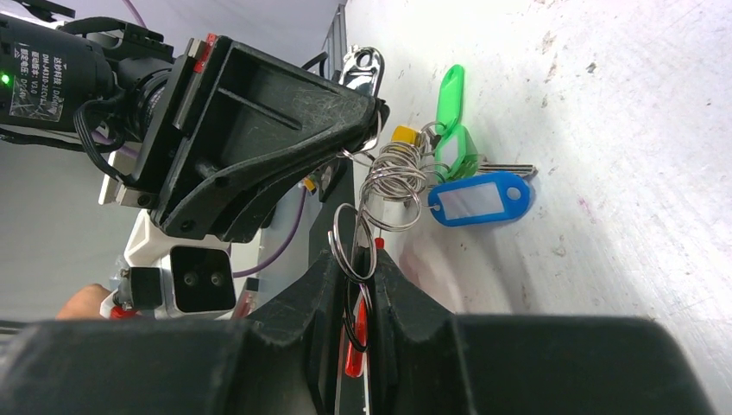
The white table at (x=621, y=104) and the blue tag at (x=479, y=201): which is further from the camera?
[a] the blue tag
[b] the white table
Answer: a
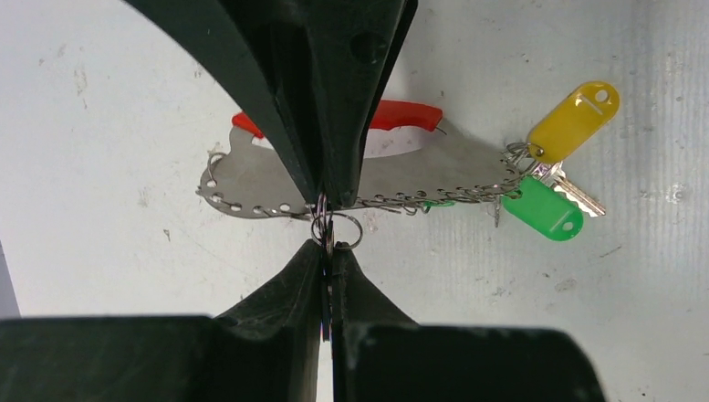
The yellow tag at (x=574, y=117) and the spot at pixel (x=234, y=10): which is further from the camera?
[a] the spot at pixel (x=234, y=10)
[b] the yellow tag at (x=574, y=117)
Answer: b
